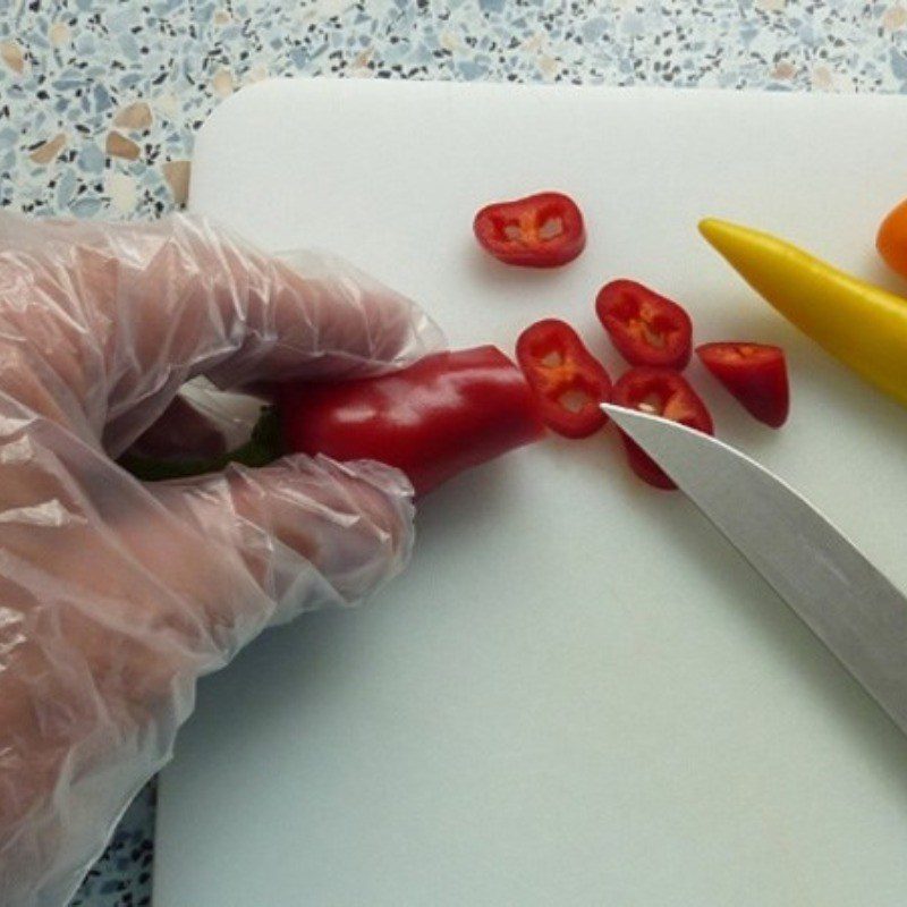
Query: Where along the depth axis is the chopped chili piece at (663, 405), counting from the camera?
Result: 42.1 centimeters
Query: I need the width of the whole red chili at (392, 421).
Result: 2.3 centimeters
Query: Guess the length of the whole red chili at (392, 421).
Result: 7.9 centimeters
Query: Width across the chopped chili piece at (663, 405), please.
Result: 1.9 centimeters
